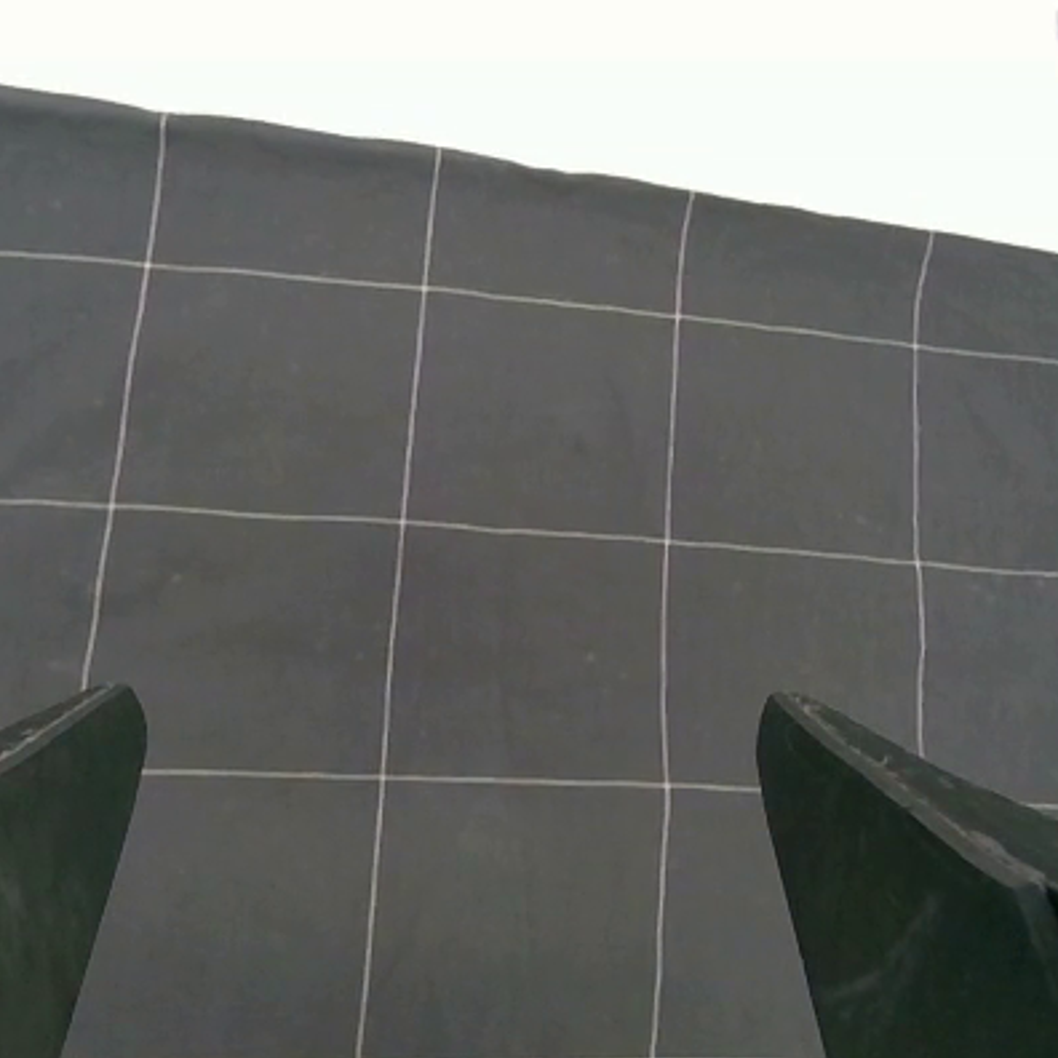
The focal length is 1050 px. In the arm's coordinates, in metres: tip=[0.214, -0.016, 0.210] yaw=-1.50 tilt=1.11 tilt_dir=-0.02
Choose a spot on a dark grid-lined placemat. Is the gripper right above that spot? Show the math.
Dark grid-lined placemat: at (450, 479)
Where the gripper would land: (369, 773)
Offset right in the image: about 0.024 m
Offset up in the image: about 0.102 m
Image right, in the arm's axes = (cos(yaw), sin(yaw)) = (cos(-1.50), sin(-1.50)) = (0.071, -0.997)
Image up, in the arm's axes = (-sin(yaw), cos(yaw)) = (0.997, 0.071)
Move = offset right * image right + offset up * image up = 0.024 * (0.071, -0.997) + 0.102 * (0.997, 0.071) = (0.103, -0.017) m
New position = tip + move = (0.214, -0.016) + (0.103, -0.017) = (0.317, -0.033) m
Distance to move = sqrt(0.103^2 + (-0.017)^2) = 0.104 m
Lined up (within 0.02 m)? 0.104 >= 0.02, so no
